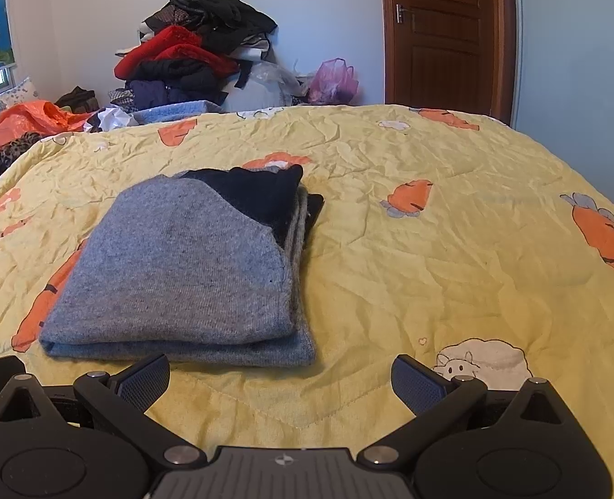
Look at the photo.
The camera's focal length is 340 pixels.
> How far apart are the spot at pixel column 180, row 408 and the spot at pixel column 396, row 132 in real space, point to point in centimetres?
Roughly 55.4 cm
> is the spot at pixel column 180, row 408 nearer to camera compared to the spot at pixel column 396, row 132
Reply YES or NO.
YES
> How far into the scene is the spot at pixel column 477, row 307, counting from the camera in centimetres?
Roughly 22.7 cm
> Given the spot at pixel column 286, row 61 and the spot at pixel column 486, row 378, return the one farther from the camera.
The spot at pixel column 286, row 61
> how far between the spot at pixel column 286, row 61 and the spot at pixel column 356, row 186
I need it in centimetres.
Roughly 215.8 cm
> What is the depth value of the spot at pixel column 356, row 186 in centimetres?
Roughly 39.7 cm
